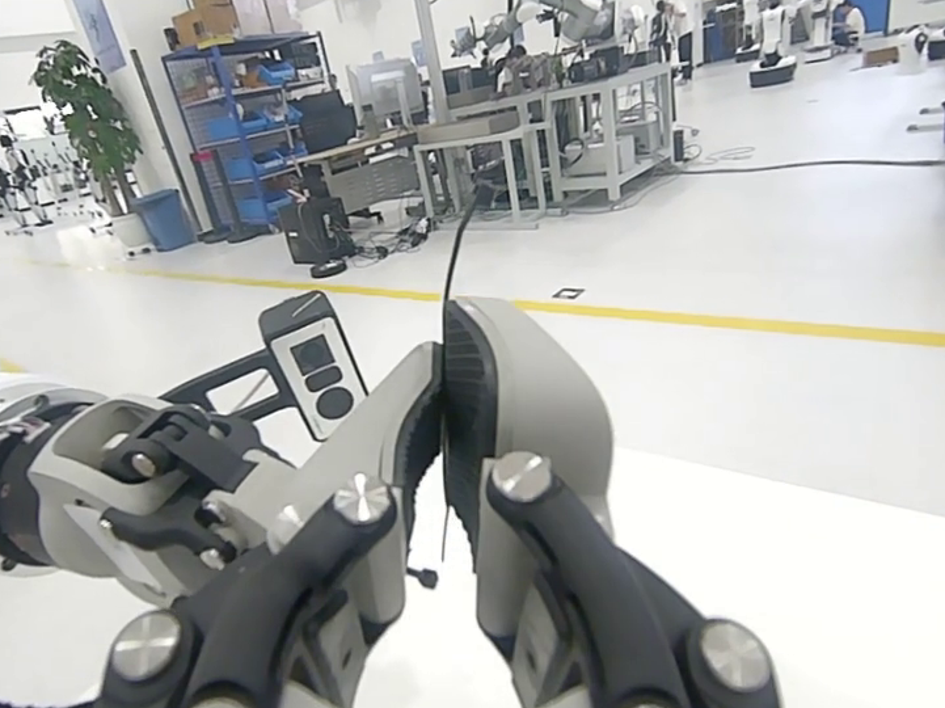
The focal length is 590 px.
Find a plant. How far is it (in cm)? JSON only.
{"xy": [71, 80], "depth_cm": 485.1}
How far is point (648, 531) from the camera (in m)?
0.48
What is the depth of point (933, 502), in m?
1.31
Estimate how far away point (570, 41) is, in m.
3.73
